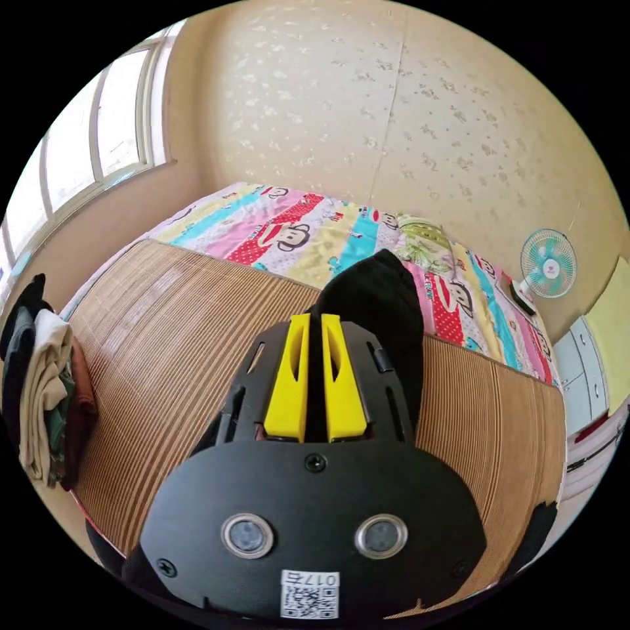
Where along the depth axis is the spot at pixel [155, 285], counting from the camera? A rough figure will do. 43 cm.
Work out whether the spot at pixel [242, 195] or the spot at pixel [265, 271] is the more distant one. The spot at pixel [242, 195].
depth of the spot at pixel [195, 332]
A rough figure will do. 36 cm.
